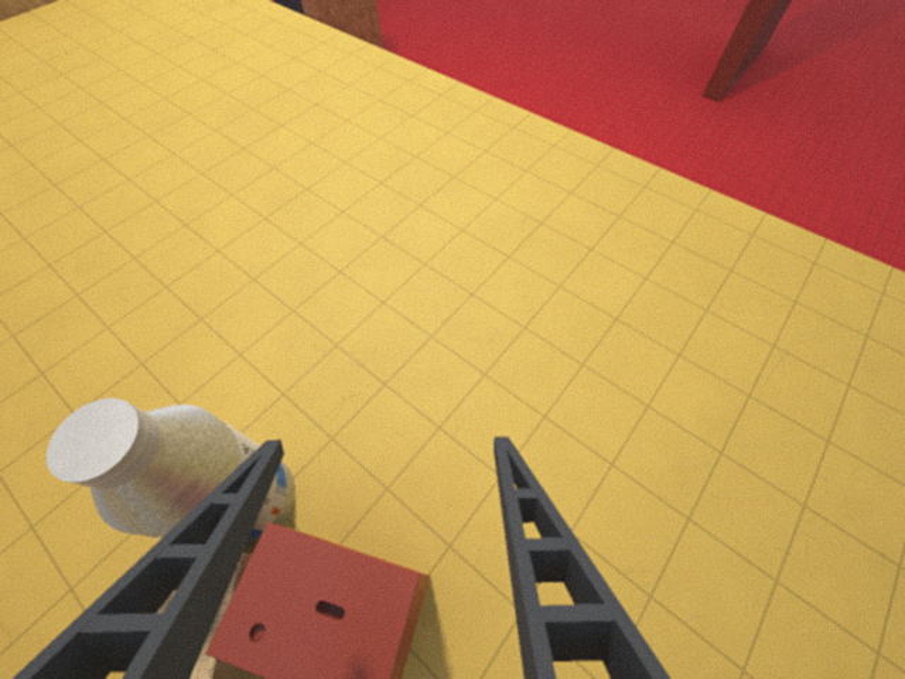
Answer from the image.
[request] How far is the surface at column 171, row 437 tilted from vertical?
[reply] 30°
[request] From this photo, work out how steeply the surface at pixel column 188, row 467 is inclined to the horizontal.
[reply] 60°
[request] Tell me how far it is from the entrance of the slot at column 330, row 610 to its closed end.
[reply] 0.8cm
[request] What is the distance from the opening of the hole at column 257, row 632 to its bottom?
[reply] 0.4cm
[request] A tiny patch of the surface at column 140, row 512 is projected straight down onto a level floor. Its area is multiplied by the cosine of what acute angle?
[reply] 60°
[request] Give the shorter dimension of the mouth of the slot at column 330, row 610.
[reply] 0.5cm
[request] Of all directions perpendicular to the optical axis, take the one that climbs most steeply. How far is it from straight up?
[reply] 60°
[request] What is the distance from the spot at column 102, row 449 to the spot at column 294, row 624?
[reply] 9.9cm
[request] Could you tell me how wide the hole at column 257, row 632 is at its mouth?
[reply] 0.7cm
